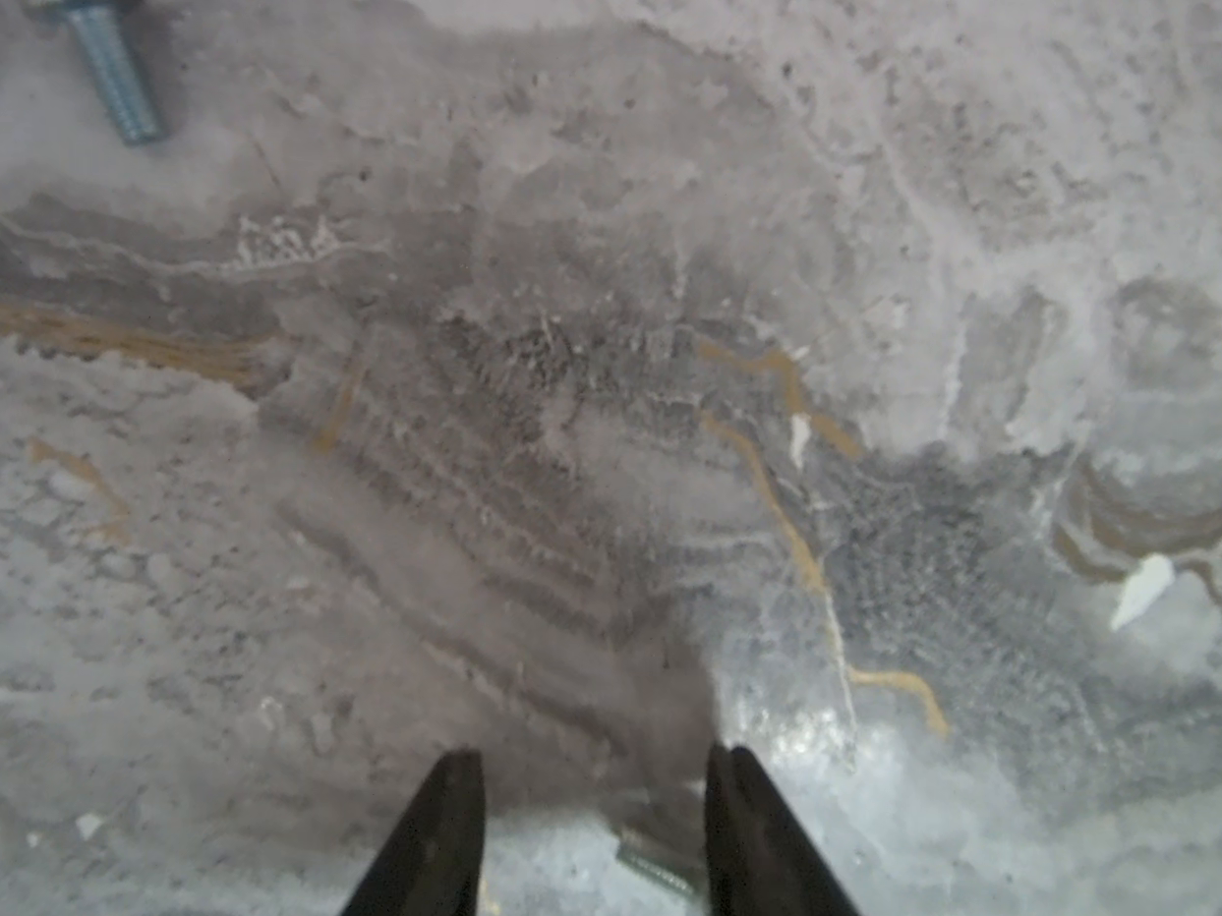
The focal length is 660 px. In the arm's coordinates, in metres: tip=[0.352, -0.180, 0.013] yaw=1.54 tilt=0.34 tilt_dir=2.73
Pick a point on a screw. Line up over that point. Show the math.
Screw: pixel (90, 6)
Spot straight below the gripper: (594, 764)
Gap right in the picture ≈ -0.054 m
Gap up in the picture ≈ 0.092 m
Picture right, in the arm's axes = (cos(yaw), sin(yaw)) = (cos(1.54), sin(1.54)) = (0.031, 1.000)
Picture up, in the arm's axes = (-sin(yaw), cos(yaw)) = (-1.000, 0.031)
Move = gap right · picture right + gap up · picture up = -0.054 · (0.031, 1.000) + 0.092 · (-1.000, 0.031) = (-0.094, -0.051) m
New position = tip + move = (0.352, -0.180) + (-0.094, -0.051) = (0.258, -0.231) m
Length of the move = √((-0.094)² + (-0.051)²) = 0.107 m
Already lined up (within 0.02 m)? 0.107 ≥ 0.02, so no
